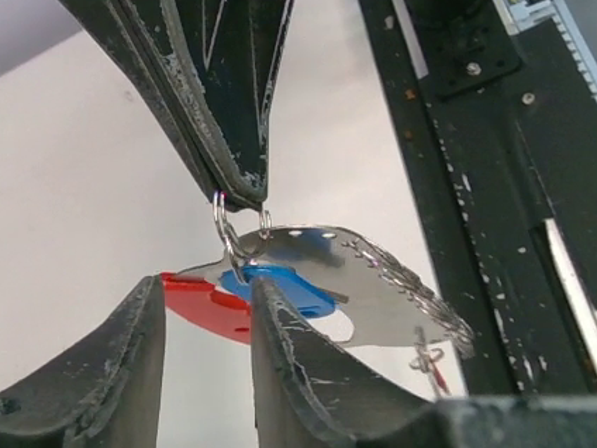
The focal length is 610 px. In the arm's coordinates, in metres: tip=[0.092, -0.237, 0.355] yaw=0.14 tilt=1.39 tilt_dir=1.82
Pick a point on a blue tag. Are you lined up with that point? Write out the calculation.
Blue tag: at (316, 303)
Spot straight below the gripper: (465, 444)
Error right in the image ≈ 0.007 m, ignoring height (the point only appears left of the landing spot because of the viewpoint)
Error up in the image ≈ 0.014 m
Image right, in the arm's axes = (cos(yaw), sin(yaw)) = (cos(0.14), sin(0.14)) = (0.990, 0.140)
Image up, in the arm's axes = (-sin(yaw), cos(yaw)) = (-0.140, 0.990)
Move = error right · image right + error up · image up = 0.007 · (0.990, 0.140) + 0.014 · (-0.140, 0.990) = (0.005, 0.015) m
New position = tip + move = (0.092, -0.237) + (0.005, 0.015) = (0.097, -0.222) m
Distance to move = √(0.005² + 0.015²) = 0.016 m
Lined up (within 0.02 m)? 0.016 < 0.02, so yes
